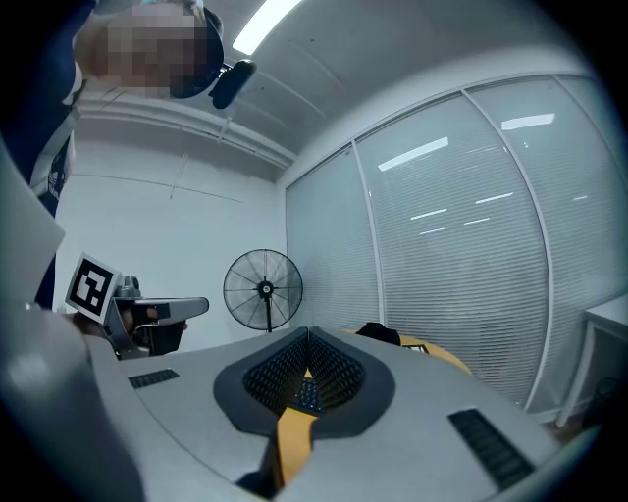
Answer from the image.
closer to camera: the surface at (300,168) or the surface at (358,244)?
The surface at (358,244)
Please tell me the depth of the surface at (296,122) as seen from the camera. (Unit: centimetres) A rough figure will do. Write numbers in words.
One hundred eighty-five centimetres
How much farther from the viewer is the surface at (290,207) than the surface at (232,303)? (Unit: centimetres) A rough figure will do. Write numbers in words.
Sixty-nine centimetres
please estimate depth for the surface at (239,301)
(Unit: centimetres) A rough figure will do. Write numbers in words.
One hundred twenty-seven centimetres
